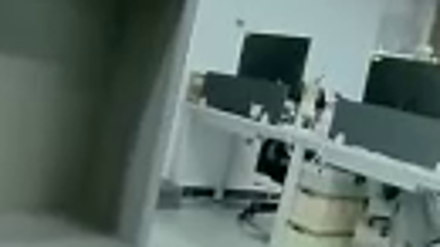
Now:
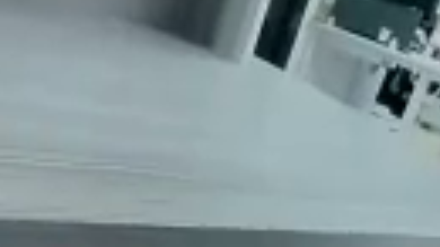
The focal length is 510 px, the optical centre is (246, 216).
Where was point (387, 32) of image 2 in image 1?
[258, 107]
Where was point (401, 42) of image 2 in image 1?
[272, 115]
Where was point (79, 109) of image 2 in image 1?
out of view
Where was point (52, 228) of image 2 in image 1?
out of view
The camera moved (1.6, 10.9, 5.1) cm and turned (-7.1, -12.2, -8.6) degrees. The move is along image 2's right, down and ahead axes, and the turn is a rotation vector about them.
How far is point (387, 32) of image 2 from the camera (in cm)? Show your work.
In image 1: (258, 107)
Lens distortion: too large to triangulate
Depth by eye ≈ 290.1 cm
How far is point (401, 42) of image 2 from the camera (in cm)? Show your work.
In image 1: (272, 115)
Lens distortion: too large to triangulate
Depth by eye ≈ 283.0 cm
